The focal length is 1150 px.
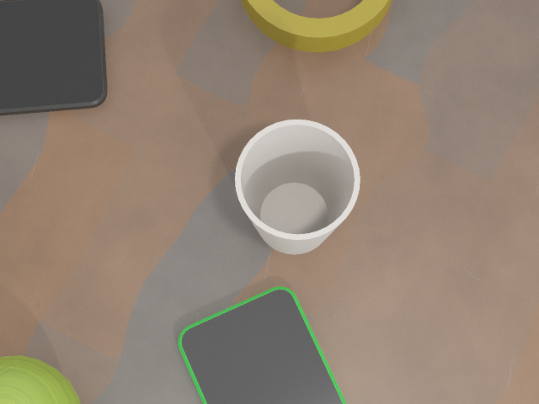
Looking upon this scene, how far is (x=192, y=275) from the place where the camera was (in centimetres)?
69.1

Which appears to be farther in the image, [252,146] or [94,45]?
[94,45]

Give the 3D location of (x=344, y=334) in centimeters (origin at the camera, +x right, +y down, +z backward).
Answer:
(4.4, 7.9, -68.2)

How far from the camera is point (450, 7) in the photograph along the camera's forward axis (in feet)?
2.41

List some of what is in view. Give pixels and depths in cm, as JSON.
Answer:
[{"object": "cup", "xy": [296, 183], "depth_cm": 70.1}]

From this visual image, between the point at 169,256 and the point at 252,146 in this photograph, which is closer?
the point at 252,146

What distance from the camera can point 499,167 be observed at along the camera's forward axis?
707 millimetres

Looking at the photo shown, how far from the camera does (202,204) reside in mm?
702

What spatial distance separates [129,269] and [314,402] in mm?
136

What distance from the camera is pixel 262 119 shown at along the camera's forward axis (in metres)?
0.71

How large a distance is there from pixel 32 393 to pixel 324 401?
0.17 m

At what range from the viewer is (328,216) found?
0.69 meters

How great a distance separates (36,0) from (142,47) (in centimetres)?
7.3

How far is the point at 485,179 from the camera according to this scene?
706 millimetres

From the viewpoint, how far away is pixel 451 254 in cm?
69.4

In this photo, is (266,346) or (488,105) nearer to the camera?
(266,346)

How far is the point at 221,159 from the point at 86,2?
132 millimetres

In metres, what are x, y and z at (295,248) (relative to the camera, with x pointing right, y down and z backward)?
(0.015, 0.027, -0.657)
